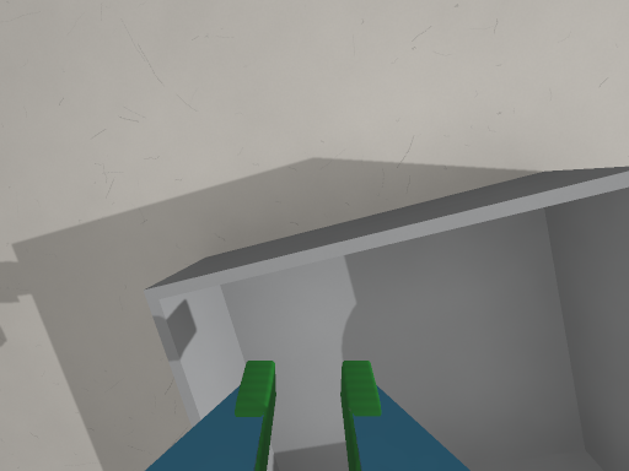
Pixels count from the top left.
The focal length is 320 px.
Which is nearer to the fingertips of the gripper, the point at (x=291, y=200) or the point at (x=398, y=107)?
the point at (x=291, y=200)
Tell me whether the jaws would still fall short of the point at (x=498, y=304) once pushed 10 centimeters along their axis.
no
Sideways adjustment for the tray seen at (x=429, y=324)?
right: 5.1 centimeters
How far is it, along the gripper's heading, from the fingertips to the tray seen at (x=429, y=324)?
roughly 5.0 centimeters
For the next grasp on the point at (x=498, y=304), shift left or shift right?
right
